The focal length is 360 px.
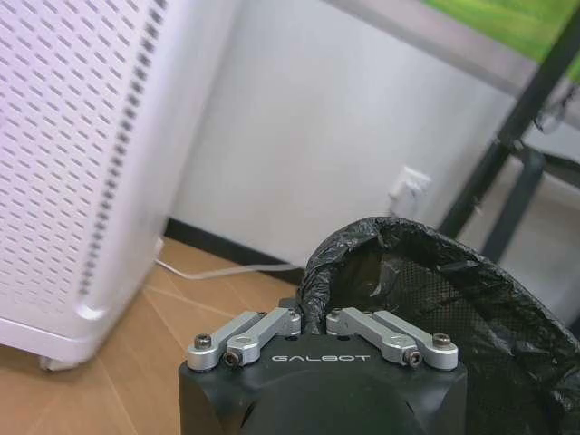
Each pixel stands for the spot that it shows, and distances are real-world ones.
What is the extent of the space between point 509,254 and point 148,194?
100.2 centimetres

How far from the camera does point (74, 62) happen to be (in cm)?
34.1

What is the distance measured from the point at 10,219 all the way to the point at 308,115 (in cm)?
65.3

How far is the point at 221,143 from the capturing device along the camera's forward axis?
0.90 metres

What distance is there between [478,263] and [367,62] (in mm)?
692

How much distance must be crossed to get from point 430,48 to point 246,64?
0.43 m

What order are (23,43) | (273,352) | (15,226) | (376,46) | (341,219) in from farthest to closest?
1. (341,219)
2. (376,46)
3. (15,226)
4. (23,43)
5. (273,352)

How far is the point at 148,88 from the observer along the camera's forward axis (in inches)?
14.25

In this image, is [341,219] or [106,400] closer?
[106,400]

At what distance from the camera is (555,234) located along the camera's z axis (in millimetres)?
1009

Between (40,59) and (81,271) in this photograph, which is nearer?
(40,59)

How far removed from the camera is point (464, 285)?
292mm

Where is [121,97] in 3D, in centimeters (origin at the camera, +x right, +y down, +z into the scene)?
(-17.2, -12.7, 35.6)

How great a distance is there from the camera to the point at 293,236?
0.99 m

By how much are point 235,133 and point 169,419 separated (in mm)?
631

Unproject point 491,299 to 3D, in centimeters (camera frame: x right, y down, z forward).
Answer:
(15.8, 6.1, 28.3)

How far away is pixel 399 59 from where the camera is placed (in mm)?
835

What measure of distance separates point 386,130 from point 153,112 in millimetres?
655

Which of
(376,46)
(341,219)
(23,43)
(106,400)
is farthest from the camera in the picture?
(341,219)

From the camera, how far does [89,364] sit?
1.818ft

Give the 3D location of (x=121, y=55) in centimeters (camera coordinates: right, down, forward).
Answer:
(-16.5, -16.2, 34.1)

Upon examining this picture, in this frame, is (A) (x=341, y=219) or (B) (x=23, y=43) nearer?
(B) (x=23, y=43)

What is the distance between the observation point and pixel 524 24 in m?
0.81
